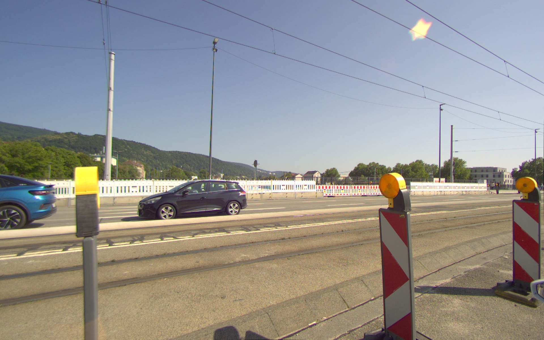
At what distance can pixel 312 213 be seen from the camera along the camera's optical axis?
33.8 ft

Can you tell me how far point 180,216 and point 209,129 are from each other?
47.1 ft

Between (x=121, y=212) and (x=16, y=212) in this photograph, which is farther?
(x=121, y=212)

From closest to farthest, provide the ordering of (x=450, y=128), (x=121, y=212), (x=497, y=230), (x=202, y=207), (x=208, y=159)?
(x=497, y=230) → (x=202, y=207) → (x=121, y=212) → (x=208, y=159) → (x=450, y=128)

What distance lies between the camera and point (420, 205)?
13.4 meters

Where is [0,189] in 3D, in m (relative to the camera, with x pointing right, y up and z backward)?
(-7.62, -0.48, -7.79)

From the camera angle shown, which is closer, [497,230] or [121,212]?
[497,230]

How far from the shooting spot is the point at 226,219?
8.70 meters

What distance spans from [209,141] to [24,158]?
58.0m

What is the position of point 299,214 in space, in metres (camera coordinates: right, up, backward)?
(0.91, -1.47, -10.09)

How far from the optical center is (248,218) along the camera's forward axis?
8910mm

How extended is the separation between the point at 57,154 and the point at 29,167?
2135cm

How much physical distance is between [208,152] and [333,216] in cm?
1533

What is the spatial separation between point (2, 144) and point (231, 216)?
70.4 metres

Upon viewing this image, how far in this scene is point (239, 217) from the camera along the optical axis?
8.99 meters

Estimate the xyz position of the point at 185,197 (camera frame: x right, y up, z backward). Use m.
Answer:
(-3.33, -0.90, -10.44)

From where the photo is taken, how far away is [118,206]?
46.9ft

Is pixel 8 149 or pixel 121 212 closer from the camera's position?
pixel 121 212

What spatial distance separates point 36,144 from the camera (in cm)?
6762

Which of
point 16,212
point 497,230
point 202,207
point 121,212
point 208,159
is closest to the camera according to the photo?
point 497,230

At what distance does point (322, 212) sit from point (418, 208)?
4659 mm

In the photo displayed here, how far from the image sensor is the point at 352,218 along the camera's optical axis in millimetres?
8749

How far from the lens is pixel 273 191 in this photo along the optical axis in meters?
22.0
